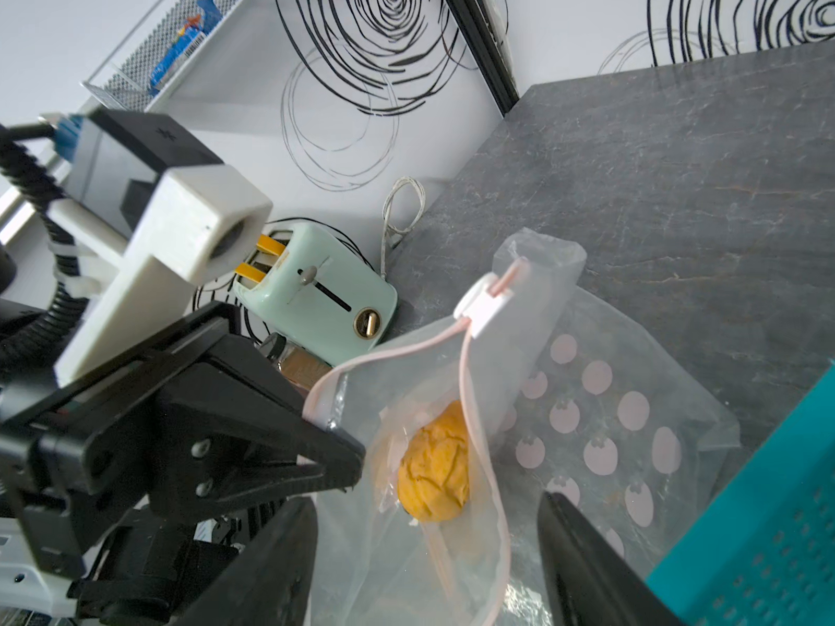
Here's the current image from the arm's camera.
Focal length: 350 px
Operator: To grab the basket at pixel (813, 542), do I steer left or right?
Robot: right
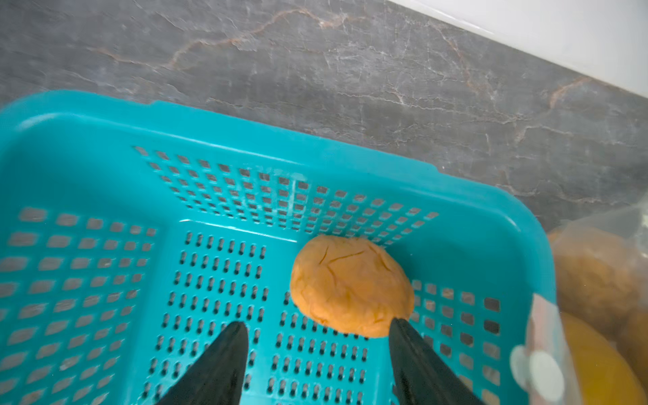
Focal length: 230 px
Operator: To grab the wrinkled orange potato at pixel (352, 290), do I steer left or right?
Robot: right
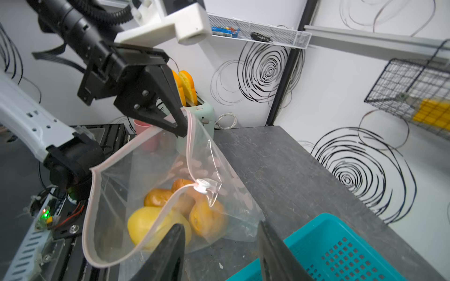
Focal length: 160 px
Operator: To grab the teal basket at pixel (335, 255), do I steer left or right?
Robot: right
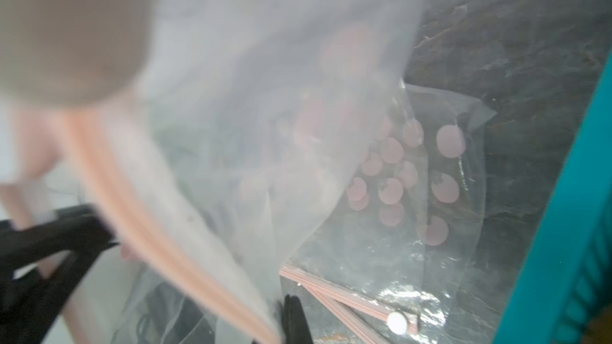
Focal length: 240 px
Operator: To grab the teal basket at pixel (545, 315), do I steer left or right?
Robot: right
